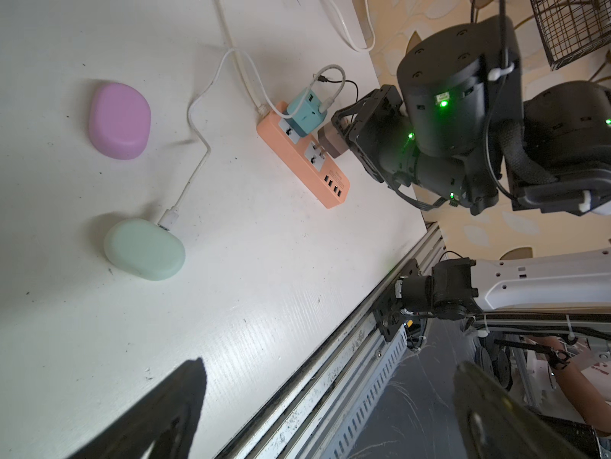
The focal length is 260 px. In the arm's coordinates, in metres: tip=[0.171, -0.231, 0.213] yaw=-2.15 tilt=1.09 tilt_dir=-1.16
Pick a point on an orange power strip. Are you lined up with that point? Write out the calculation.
Orange power strip: pixel (300, 159)
Going straight down, the gripper lands at: (163, 350)
Gap right in the image ~ 0.114 m
Gap up in the image ~ 0.225 m
Image right, in the arm's axes = (cos(yaw), sin(yaw)) = (cos(-2.15), sin(-2.15)) = (-0.547, -0.837)
Image up, in the arm's axes = (-sin(yaw), cos(yaw)) = (0.837, -0.547)
Move = gap right * image right + gap up * image up = 0.114 * (-0.547, -0.837) + 0.225 * (0.837, -0.547) = (0.126, -0.218) m
Goal = tip + move = (0.171, -0.231) + (0.126, -0.218) = (0.297, -0.449) m
Length of the move = sqrt(0.126**2 + (-0.218)**2) = 0.252 m
Lined up (within 0.02 m)? 0.252 >= 0.02, so no
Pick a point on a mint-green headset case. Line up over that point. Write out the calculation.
Mint-green headset case: pixel (144, 248)
Going straight down, the gripper lands at: (163, 350)
Gap right in the image ~ -0.037 m
Gap up in the image ~ 0.074 m
Image right, in the arm's axes = (cos(yaw), sin(yaw)) = (cos(-2.15), sin(-2.15)) = (-0.547, -0.837)
Image up, in the arm's axes = (-sin(yaw), cos(yaw)) = (0.837, -0.547)
Move = gap right * image right + gap up * image up = -0.037 * (-0.547, -0.837) + 0.074 * (0.837, -0.547) = (0.082, -0.010) m
Goal = tip + move = (0.171, -0.231) + (0.082, -0.010) = (0.253, -0.241) m
Length of the move = sqrt(0.082**2 + (-0.010)**2) = 0.083 m
Lined up to begin with (within 0.02 m)? 0.083 >= 0.02, so no
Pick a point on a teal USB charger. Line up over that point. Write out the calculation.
Teal USB charger: pixel (306, 115)
Going straight down, the gripper lands at: (163, 350)
Gap right in the image ~ 0.088 m
Gap up in the image ~ 0.256 m
Image right, in the arm's axes = (cos(yaw), sin(yaw)) = (cos(-2.15), sin(-2.15)) = (-0.547, -0.837)
Image up, in the arm's axes = (-sin(yaw), cos(yaw)) = (0.837, -0.547)
Move = gap right * image right + gap up * image up = 0.088 * (-0.547, -0.837) + 0.256 * (0.837, -0.547) = (0.166, -0.214) m
Goal = tip + move = (0.171, -0.231) + (0.166, -0.214) = (0.337, -0.445) m
Length of the move = sqrt(0.166**2 + (-0.214)**2) = 0.271 m
Lined up to begin with (within 0.02 m)? 0.271 >= 0.02, so no
